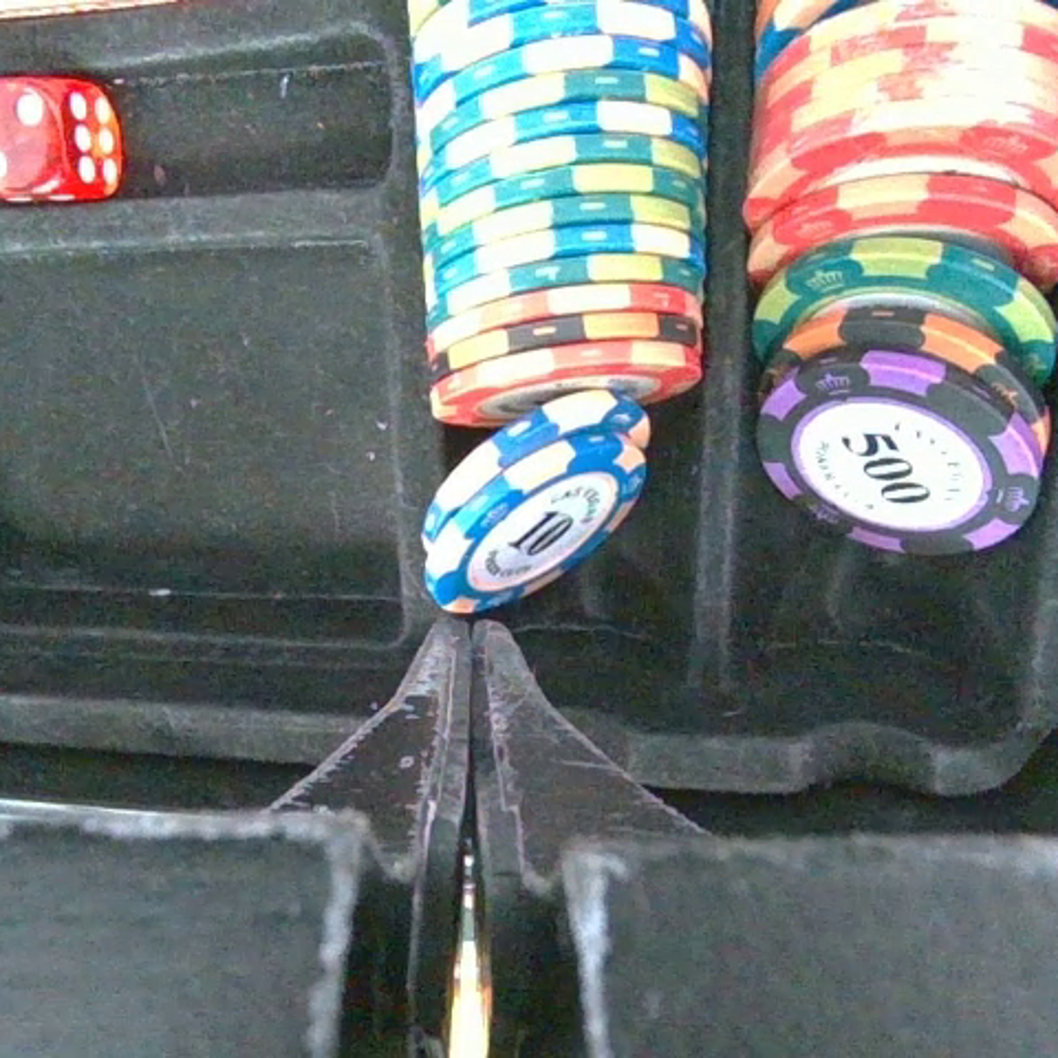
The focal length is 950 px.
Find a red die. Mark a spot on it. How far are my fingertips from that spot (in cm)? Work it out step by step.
Where the fingertips would meet: at (471, 637), depth ≈ 14.9 cm
Red die: at (42, 120), depth ≈ 14.4 cm
Ahead = object depth − fingertip depth = 14.4 − 14.9 = -0.5 cm
Right of the fingertips ≈ -6.5 cm
Down from the fingertips ≈ -7.9 cm
Total distance = √(ahead² + right² + down²) = √((-0.5)² + (-6.5)² + (-7.9)²) = 10.2 cm
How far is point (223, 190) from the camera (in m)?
0.159
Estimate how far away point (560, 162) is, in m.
0.115
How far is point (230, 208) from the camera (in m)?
0.150
